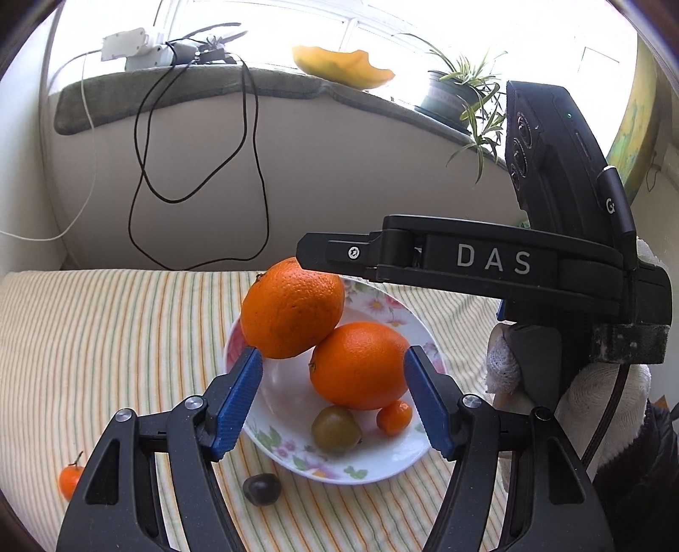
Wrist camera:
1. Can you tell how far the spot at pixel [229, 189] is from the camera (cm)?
36.9 cm.
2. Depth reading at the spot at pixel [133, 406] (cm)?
13.3 cm.
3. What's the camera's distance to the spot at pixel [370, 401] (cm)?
15.5 cm.
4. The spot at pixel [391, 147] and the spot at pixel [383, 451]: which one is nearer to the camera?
The spot at pixel [383, 451].
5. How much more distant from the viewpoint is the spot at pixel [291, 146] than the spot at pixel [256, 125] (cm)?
5.1 cm.
